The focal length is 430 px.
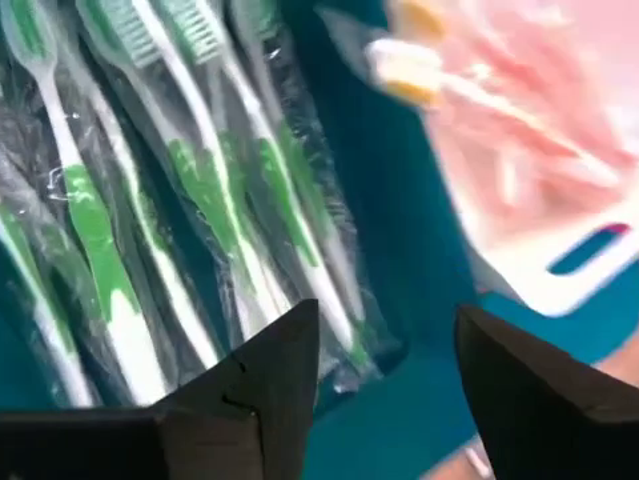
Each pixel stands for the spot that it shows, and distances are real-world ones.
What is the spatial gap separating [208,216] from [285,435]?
0.126 m

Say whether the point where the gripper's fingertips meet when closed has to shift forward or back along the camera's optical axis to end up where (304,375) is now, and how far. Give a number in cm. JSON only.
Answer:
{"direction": "back", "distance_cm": 2.2}

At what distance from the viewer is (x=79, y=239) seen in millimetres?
166

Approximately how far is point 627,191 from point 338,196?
0.156m

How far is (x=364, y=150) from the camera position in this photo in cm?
20.4

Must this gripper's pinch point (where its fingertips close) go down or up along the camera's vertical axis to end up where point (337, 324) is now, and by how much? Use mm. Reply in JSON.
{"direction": "down", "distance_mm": 21}

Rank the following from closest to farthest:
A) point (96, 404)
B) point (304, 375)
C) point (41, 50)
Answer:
point (304, 375)
point (41, 50)
point (96, 404)

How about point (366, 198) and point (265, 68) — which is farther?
point (366, 198)

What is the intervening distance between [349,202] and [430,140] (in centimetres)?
5.9

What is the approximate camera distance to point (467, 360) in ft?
0.307

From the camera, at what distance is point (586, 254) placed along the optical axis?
19.8 centimetres

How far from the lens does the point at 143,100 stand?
16.9cm

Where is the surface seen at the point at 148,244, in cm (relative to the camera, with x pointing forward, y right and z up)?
(17.9, -6.9, -0.2)

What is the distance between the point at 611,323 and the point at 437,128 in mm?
247

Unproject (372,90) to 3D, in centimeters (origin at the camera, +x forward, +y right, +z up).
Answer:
(18.0, 2.2, 6.3)

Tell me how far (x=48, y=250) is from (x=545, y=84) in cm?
21.9

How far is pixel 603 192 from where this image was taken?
8.79 inches

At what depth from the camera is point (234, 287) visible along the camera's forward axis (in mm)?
193

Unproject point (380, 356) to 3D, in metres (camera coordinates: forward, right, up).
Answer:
(0.232, 0.033, -0.063)

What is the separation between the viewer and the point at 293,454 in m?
0.081

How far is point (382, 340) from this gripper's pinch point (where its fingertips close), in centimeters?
13.2

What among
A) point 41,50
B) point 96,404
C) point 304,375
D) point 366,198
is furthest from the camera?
point 366,198

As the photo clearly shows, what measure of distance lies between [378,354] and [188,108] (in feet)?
0.499

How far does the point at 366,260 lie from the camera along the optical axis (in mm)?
226

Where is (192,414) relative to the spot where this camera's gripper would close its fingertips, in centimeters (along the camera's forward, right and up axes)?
(-6.7, -3.0, 0.4)

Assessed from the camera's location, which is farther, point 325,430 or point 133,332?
point 325,430

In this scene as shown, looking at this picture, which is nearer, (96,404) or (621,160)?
(96,404)
